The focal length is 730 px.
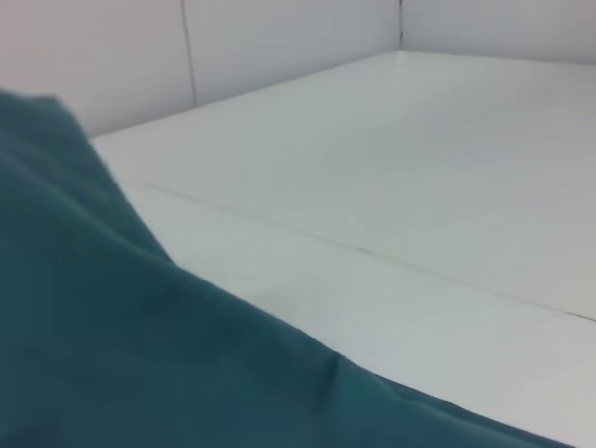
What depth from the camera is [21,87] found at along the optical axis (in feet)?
2.536

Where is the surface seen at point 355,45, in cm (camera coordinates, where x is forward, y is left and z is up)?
(111.0, -8.6, 26.8)

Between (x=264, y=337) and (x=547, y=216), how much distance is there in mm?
248

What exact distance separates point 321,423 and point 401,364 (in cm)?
6.1

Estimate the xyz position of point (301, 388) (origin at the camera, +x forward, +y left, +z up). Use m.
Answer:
(0.335, -0.001, -0.076)

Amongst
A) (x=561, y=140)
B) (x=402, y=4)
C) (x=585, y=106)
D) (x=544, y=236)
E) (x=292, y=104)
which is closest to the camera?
(x=544, y=236)

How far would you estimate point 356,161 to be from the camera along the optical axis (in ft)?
2.179

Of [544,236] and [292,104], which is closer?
[544,236]

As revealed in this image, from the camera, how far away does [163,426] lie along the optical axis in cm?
30.9

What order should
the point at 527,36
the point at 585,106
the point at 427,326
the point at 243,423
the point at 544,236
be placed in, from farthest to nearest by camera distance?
the point at 527,36
the point at 585,106
the point at 544,236
the point at 427,326
the point at 243,423

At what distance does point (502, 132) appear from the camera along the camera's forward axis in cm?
71.4

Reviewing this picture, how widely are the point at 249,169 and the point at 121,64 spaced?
0.275 metres

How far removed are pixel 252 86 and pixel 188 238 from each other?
1.670 feet

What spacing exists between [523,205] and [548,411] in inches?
9.65

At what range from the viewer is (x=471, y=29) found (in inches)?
41.82

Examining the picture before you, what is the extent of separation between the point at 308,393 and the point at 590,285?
0.610ft

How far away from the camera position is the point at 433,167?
630 mm

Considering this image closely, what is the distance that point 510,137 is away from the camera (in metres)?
0.699

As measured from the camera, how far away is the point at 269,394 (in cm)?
32.9

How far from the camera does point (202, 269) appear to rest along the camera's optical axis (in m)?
0.472

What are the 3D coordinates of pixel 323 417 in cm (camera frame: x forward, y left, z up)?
(31.5, -1.1, -8.4)

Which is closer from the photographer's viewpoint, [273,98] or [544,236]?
[544,236]

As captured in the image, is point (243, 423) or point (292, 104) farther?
point (292, 104)
